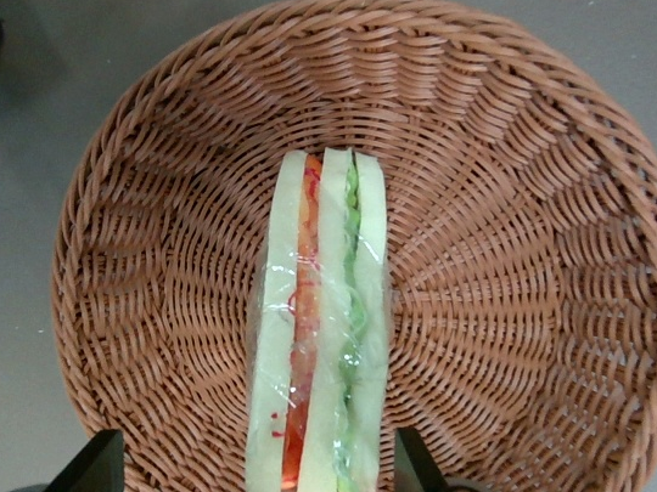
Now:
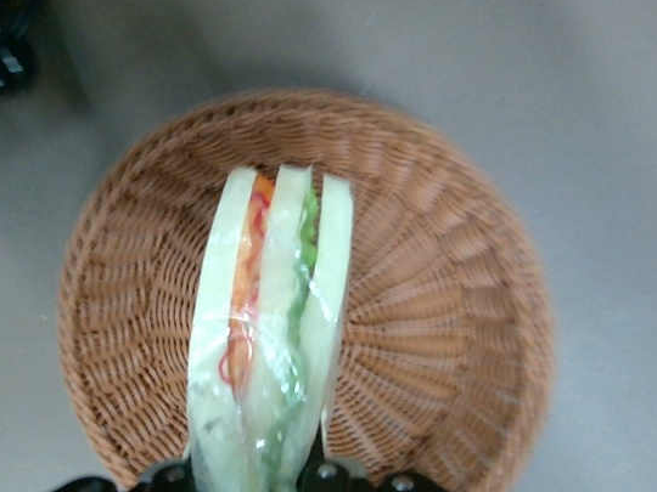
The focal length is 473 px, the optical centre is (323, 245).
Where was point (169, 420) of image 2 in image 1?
[204, 436]
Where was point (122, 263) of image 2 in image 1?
[125, 251]
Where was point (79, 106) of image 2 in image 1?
[51, 67]
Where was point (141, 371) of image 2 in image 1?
[164, 380]
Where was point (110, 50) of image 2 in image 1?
out of view
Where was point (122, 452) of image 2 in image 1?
[152, 481]
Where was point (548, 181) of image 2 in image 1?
[646, 84]
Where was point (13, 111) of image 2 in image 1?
out of view
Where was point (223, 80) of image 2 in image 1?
[223, 11]
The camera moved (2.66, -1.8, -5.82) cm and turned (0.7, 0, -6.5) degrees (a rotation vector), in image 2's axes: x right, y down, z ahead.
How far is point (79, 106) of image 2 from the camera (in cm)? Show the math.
In image 1: (51, 67)
Lens distortion: small
Corrected for the turn = (51, 67) rotated by (-0.7, 0, 6.5) degrees = (74, 44)
Shift in y = 44 - 106 = -62 px
Pixels from centre = 44 - 245 = -201 px
Depth = (focal length · move down - pixels from centre · move ahead) / shift = (473 · (-1.8) - (-201) · (-5.82)) / (-62) = (-851.4 - 1169.82) / (-62) = -2021.22 / (-62) = 32.6 cm
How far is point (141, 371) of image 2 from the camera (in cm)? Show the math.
In image 1: (164, 380)
Lens distortion: small
Corrected for the turn = (164, 380) rotated by (-0.7, 0, 6.5) degrees = (149, 367)
Shift in x = 149 - 141 = 8 px, too small to triangulate
Depth by eye ≈ 32.4 cm
